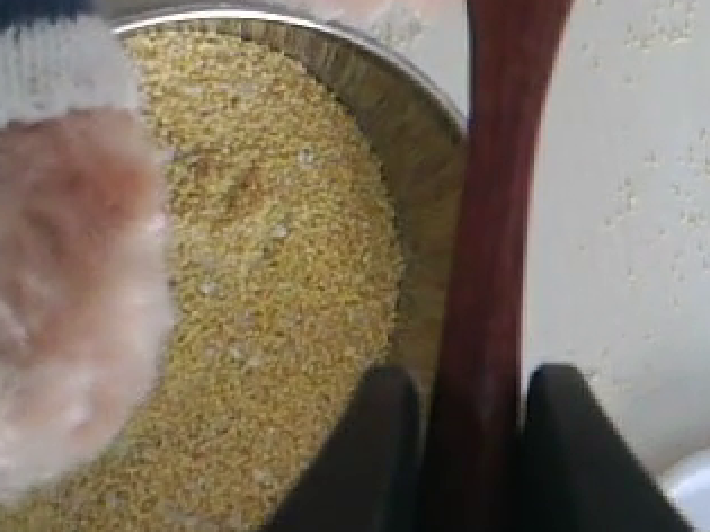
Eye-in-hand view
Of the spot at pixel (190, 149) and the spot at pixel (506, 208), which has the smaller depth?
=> The spot at pixel (506, 208)
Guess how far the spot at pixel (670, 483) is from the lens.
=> 14.7in
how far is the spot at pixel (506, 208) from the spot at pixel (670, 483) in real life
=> 11.6in
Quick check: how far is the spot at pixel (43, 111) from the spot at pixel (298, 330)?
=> 5.3in
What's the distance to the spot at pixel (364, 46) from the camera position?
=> 9.5in
